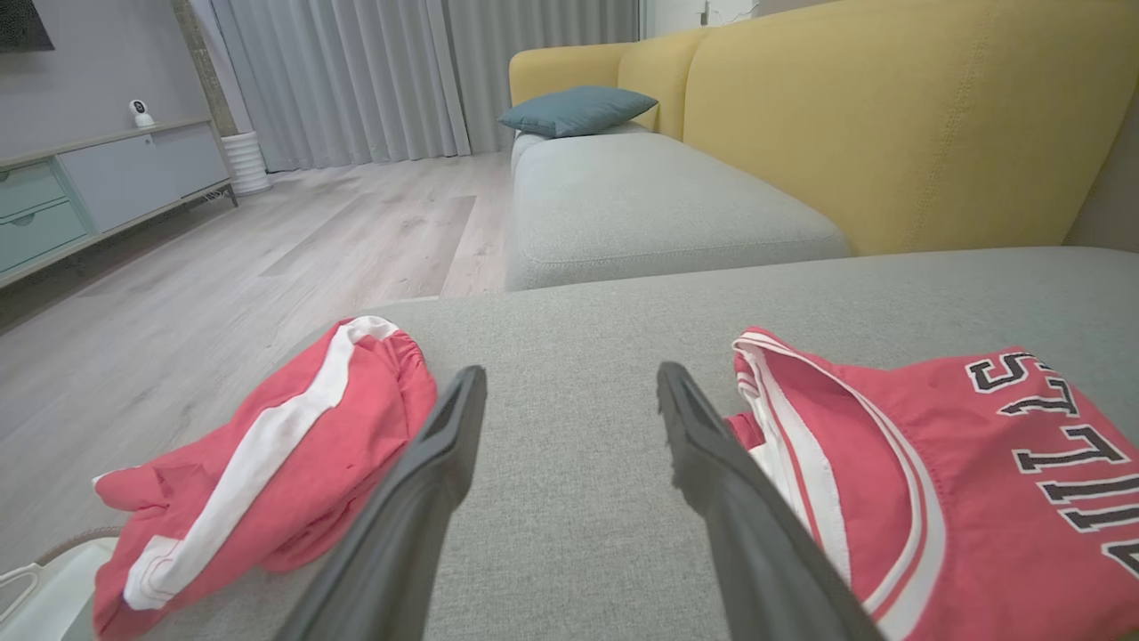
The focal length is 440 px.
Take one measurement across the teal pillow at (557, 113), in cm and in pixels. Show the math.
True span ≈ 64.4 cm
Endpoints: (499, 119), (657, 103)
Span in pixels = √((657 - 499)² + (119 - 103)²) = 159 px
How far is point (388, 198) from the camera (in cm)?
245.7
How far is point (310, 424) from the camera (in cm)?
25.5
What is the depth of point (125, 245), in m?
2.025
